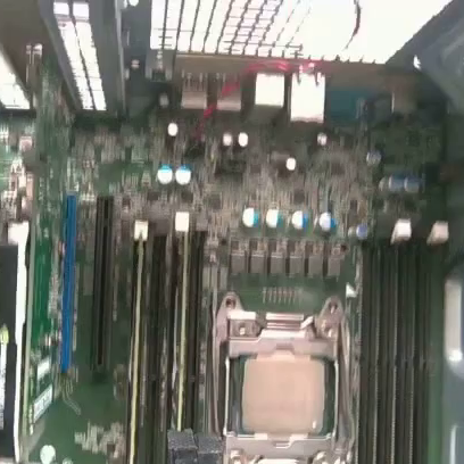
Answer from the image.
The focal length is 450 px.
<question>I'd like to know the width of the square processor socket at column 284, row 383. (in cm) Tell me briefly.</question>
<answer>Width-wise, the square processor socket at column 284, row 383 comes in at 4.4 cm.</answer>
